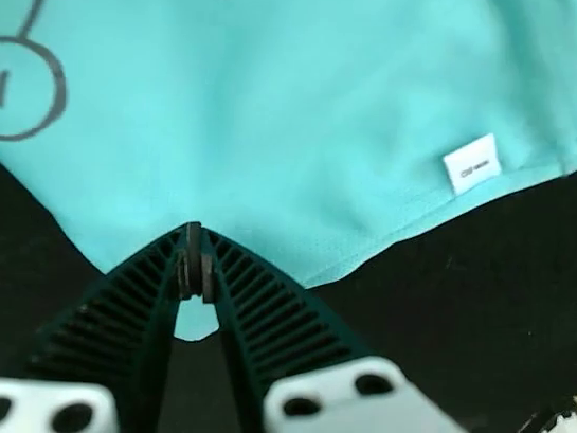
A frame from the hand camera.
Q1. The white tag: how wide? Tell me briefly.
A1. The white tag has a width of 16 millimeters.

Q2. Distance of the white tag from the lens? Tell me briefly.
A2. In camera coordinates, the white tag has a depth of 154 millimeters.

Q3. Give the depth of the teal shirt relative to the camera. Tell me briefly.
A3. The teal shirt appears at a camera distance of 144 millimeters.

